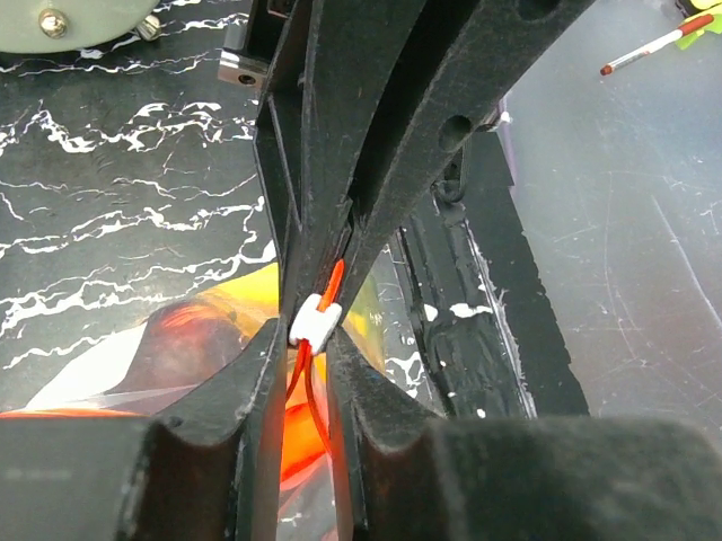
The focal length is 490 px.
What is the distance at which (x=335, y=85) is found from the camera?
0.358 feet

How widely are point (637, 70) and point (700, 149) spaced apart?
115 millimetres

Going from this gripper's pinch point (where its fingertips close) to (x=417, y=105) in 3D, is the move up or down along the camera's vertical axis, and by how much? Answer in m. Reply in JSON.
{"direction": "up", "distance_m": 0.058}

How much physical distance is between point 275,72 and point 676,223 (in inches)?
20.48

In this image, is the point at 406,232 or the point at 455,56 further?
the point at 406,232

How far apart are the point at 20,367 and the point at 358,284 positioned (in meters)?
0.339

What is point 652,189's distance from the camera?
53.9 centimetres

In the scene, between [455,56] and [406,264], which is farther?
[406,264]

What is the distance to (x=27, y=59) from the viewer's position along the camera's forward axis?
1.447 ft

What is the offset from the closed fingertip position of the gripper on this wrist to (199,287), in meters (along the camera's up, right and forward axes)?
(0.005, -0.120, 0.253)

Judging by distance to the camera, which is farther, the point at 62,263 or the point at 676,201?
the point at 676,201

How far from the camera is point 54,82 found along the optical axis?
0.438 meters

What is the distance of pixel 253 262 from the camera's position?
0.420 m

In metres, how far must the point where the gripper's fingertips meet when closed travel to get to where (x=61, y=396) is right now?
0.298

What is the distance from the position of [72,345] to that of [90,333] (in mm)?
16

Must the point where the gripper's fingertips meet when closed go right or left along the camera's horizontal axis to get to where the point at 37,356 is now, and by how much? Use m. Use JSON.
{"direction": "left", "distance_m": 0.235}

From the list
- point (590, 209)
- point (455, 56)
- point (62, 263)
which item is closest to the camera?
point (455, 56)

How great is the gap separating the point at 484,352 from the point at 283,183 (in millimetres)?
319

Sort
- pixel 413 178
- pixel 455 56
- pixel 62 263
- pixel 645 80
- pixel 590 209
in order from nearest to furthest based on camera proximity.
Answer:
pixel 455 56, pixel 413 178, pixel 62 263, pixel 590 209, pixel 645 80

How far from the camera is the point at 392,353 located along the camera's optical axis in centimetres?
41.7

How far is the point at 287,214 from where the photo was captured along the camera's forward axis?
0.528 feet

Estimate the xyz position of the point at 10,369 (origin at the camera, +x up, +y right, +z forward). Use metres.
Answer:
(-0.076, -0.270, 0.348)

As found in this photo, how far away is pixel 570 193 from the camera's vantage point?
514mm

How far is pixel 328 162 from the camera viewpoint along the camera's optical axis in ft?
0.398

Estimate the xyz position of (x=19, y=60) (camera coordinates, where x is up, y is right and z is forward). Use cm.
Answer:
(20.4, -33.0, 43.8)

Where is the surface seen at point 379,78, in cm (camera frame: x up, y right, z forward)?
(4.3, 0.4, 11.0)
